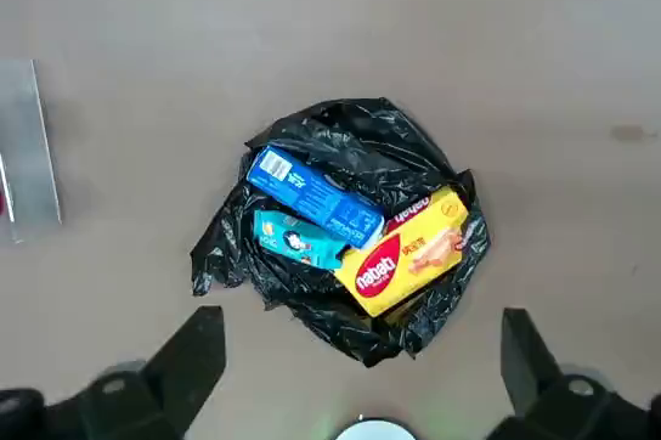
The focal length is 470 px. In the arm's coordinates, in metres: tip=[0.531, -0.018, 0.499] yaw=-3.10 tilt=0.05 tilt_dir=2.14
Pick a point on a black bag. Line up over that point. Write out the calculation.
Black bag: pixel (373, 151)
Where the gripper would land: (380, 140)
Offset right in the image ≈ -0.008 m
Offset up in the image ≈ -0.009 m
Image right, in the arm's axes = (cos(yaw), sin(yaw)) = (cos(-3.10), sin(-3.10)) = (-0.999, -0.042)
Image up, in the arm's axes = (-sin(yaw), cos(yaw)) = (0.042, -0.999)
Move = offset right × image right + offset up × image up = -0.008 × (-0.999, -0.042) + (-0.009) × (0.042, -0.999) = (0.008, 0.009) m
Target = tip + move = (0.531, -0.018) + (0.008, 0.009) = (0.539, -0.009) m
Length of the move = √(0.008² + 0.009²) = 0.012 m
Lined up before the move (within 0.02 m)? 0.012 < 0.02, so yes
